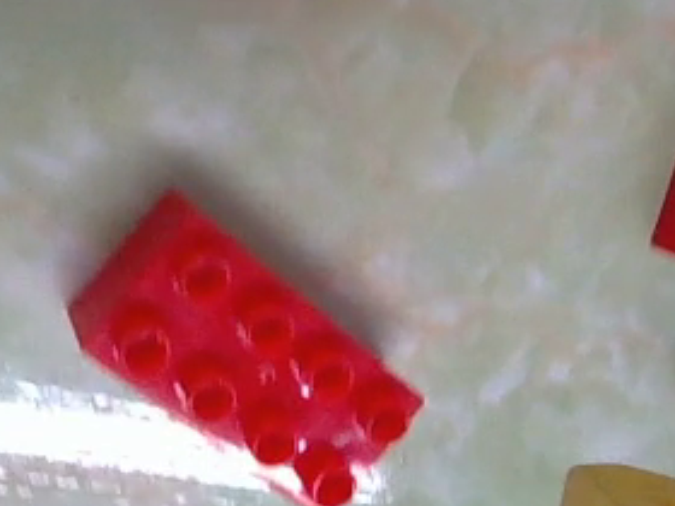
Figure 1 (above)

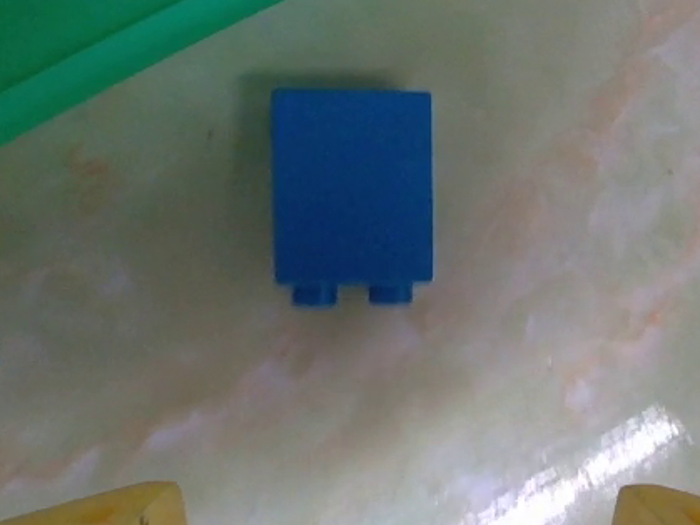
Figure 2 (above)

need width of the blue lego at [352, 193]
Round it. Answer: 3 cm.
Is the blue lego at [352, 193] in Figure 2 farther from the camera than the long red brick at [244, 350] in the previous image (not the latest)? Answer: No.
